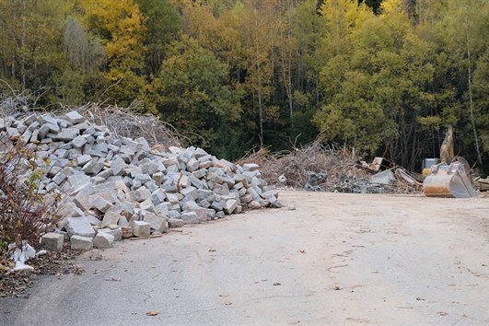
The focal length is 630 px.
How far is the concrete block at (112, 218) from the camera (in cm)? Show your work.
Endpoints: (115, 206), (107, 227)
Real size ≈ 34.4 cm
Size in the image = √((115 − 107)² + (227 − 206)²) = 22 px
Depth = focal length × real size / size in the image = 630 × 34.4 / 22 = 985.1 cm
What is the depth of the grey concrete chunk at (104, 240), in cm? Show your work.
Endpoints: (92, 240), (114, 240)
Real size ≈ 29.7 cm
Size in the image = 114 − 92 = 22 px
Depth = focal length × real size / size in the image = 630 × 29.7 / 22 = 850.5 cm
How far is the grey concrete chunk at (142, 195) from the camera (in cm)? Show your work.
Endpoints: (133, 198), (150, 191)
Real size ≈ 33.0 cm
Size in the image = √((150 − 133)² + (198 − 191)²) = 18 px
Depth = focal length × real size / size in the image = 630 × 33.0 / 18 = 1155.0 cm
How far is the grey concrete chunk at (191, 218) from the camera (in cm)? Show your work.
Endpoints: (181, 217), (199, 217)
Real size ≈ 33.4 cm
Size in the image = 199 − 181 = 18 px
Depth = focal length × real size / size in the image = 630 × 33.4 / 18 = 1169.0 cm
